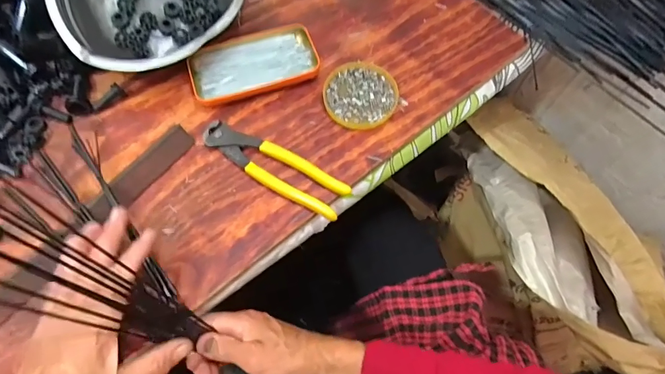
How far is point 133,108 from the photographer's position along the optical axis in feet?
1.52

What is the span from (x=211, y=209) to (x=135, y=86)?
186 millimetres

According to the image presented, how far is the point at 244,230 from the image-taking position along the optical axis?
0.41m

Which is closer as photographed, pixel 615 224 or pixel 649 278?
pixel 649 278

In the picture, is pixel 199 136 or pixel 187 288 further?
pixel 199 136

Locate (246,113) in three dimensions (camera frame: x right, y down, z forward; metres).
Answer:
(-0.096, -0.083, 0.463)

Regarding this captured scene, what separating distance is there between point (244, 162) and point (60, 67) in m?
0.24

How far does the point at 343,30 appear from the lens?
0.52 m

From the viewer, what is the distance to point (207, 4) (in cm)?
50.9

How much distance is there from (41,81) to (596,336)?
72.9 cm

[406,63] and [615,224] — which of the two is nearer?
[406,63]

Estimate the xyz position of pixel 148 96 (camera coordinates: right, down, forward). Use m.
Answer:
(-0.212, -0.104, 0.472)

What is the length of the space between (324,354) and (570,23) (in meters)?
0.50

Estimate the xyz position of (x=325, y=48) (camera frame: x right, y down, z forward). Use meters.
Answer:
(-0.009, -0.171, 0.507)

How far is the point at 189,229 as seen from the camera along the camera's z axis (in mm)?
408

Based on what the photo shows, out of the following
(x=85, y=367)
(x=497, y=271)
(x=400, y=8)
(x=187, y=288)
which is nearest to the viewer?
(x=85, y=367)

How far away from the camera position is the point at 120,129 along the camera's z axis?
453 millimetres

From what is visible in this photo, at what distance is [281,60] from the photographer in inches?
19.25

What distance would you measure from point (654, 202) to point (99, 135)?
0.93 m

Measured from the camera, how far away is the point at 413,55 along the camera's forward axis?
0.50m

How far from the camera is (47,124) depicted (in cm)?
45.2

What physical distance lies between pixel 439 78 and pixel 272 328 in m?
0.34

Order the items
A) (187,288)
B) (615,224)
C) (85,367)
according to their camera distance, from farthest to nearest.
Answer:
(615,224) > (187,288) > (85,367)
